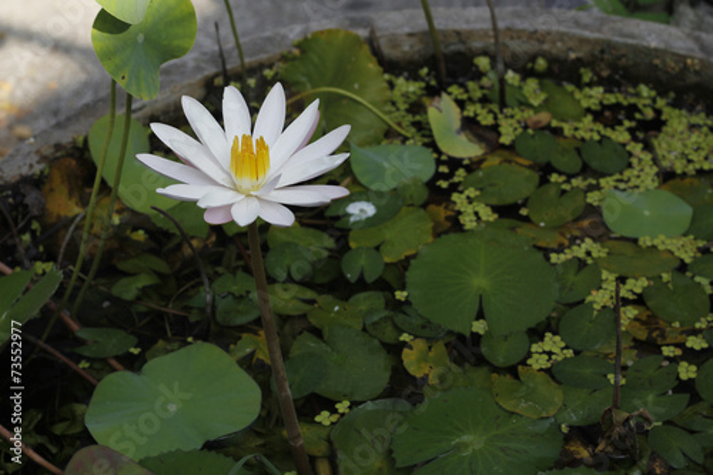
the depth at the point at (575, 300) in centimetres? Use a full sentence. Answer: Along the camera's viewing axis, the point at (575, 300) is 80.2 cm out.
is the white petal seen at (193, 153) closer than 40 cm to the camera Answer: no
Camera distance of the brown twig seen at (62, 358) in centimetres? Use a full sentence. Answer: The distance between the lens and the brown twig seen at (62, 358) is 76.6 cm.
